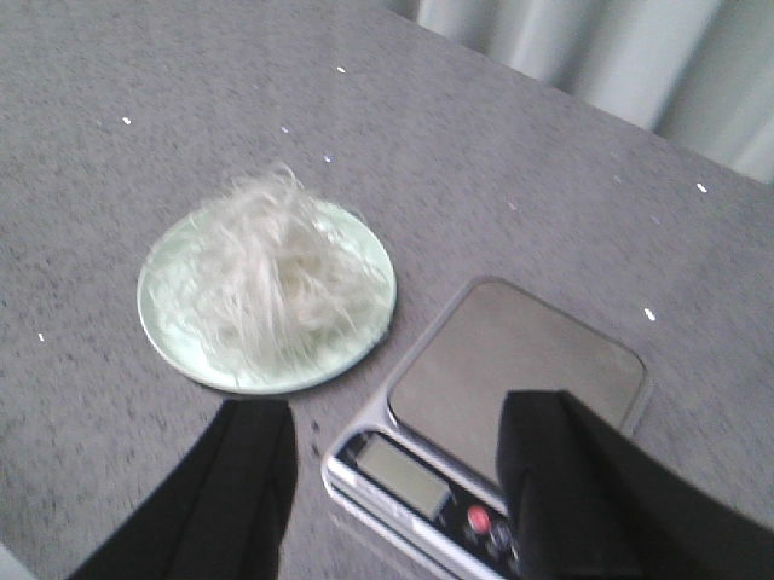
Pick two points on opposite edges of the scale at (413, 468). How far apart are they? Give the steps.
True size ≈ 19.5 cm
Opposite edges: (397, 546), (574, 319)
Size in pixels = √((574 − 397)² + (546 − 319)²) = 288 px
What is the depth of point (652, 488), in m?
0.079
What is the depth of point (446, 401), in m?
0.375
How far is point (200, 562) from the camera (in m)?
0.071
